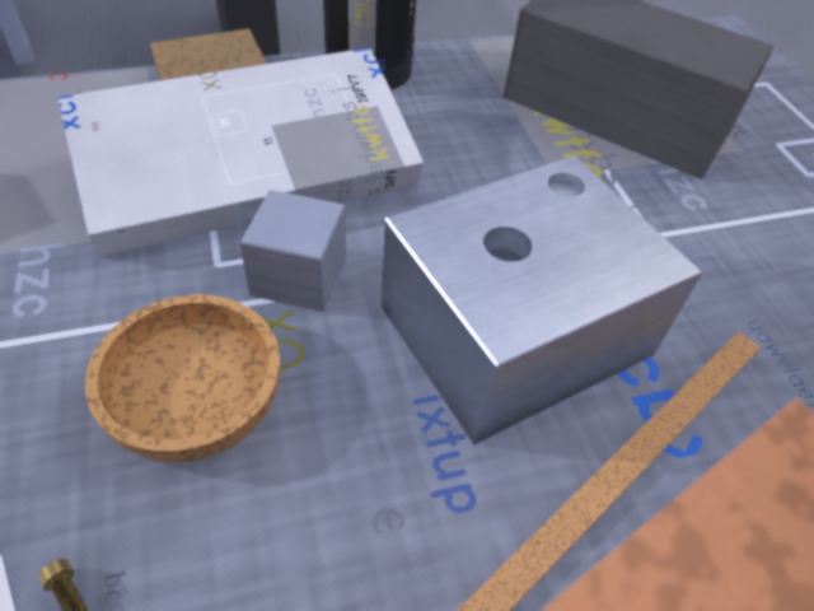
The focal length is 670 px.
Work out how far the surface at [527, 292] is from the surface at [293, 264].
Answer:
0.096 meters
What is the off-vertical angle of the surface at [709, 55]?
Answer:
90°
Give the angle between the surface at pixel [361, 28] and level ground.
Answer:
90°
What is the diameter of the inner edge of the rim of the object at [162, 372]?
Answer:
0.061 meters
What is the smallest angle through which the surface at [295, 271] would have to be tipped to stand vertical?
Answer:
0°
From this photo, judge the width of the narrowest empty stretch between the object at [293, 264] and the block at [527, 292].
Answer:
0.023 meters
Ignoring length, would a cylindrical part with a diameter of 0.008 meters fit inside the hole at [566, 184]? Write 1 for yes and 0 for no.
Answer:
1
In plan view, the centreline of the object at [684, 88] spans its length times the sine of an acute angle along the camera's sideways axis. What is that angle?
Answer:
60°
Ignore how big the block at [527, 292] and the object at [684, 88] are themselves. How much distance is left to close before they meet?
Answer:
0.096 meters
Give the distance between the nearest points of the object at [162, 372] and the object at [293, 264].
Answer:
0.015 meters
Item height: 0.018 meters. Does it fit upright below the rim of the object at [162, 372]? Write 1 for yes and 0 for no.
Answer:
0
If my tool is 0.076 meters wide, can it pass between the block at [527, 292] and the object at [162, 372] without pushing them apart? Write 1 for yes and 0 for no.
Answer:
0
